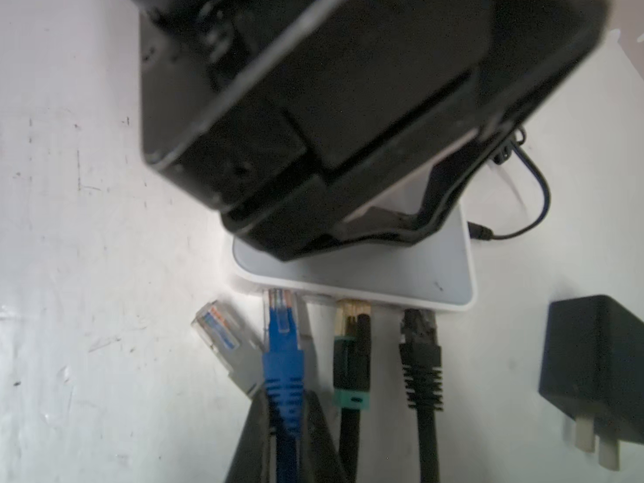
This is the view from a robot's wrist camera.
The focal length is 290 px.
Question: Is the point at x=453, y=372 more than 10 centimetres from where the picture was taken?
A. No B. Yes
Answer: B.

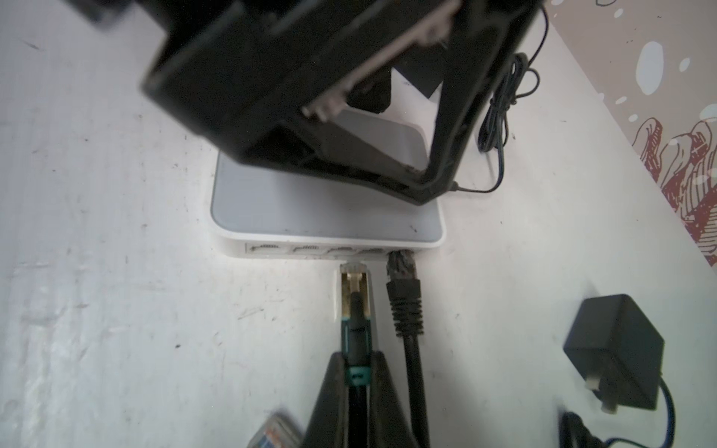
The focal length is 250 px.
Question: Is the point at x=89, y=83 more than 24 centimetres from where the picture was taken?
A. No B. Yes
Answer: A.

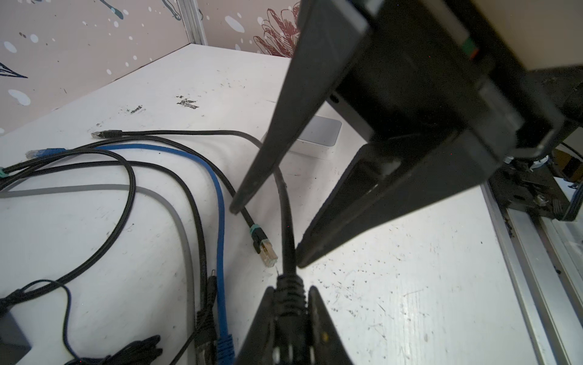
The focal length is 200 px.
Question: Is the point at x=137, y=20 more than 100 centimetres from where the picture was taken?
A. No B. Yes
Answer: A.

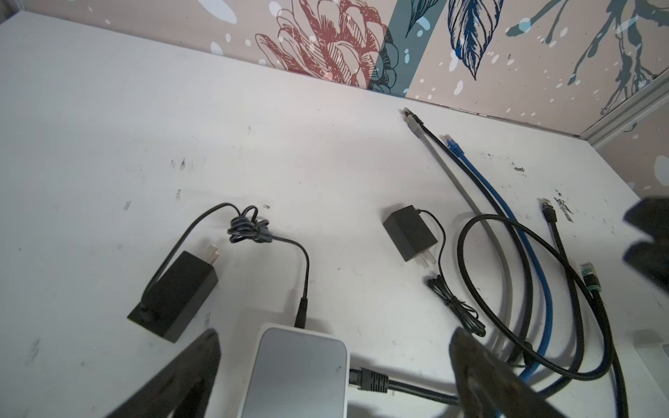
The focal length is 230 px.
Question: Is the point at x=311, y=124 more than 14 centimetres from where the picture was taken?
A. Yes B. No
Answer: A.

